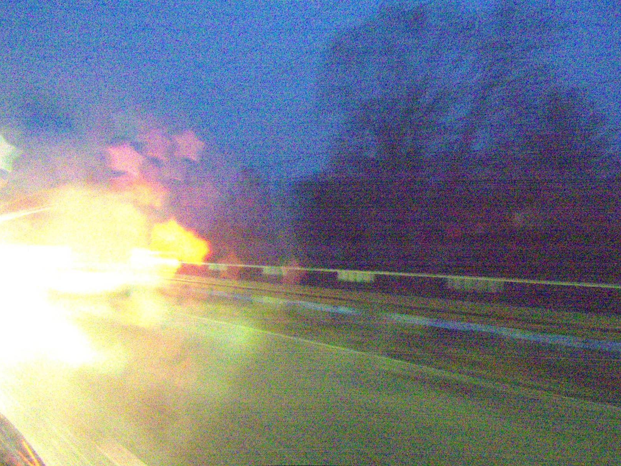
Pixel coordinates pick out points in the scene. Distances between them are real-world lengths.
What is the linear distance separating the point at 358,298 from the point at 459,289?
22.1 ft

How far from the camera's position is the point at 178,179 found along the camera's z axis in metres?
6.43

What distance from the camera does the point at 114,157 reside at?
5.50 meters

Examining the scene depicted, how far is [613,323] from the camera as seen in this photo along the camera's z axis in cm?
1729

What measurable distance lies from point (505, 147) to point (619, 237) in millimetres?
8770

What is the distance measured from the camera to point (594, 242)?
2074cm

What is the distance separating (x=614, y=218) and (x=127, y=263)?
23.9 metres

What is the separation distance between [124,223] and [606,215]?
2385cm

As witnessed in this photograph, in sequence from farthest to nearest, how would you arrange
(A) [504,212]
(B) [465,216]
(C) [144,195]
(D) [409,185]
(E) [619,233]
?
(D) [409,185] > (B) [465,216] > (A) [504,212] > (E) [619,233] > (C) [144,195]

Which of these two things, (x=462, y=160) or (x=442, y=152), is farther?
(x=462, y=160)

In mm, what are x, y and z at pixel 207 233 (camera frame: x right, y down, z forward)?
(-1766, 2, 6609)

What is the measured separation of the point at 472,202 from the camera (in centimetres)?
2879

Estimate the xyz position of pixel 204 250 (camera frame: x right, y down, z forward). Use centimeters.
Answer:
(-183, 29, 667)

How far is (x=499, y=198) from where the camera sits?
85.7 feet

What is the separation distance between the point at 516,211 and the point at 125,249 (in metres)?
29.6

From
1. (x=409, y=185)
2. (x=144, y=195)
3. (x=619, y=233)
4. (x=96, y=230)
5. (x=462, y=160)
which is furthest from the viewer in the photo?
(x=409, y=185)

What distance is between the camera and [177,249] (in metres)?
6.26

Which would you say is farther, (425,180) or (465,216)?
(425,180)

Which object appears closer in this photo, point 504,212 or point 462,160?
point 504,212

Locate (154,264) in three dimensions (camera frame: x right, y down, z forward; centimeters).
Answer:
(-240, 47, 594)

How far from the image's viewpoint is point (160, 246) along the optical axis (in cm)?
604

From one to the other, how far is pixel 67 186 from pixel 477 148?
34162mm

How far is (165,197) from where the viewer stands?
616 cm
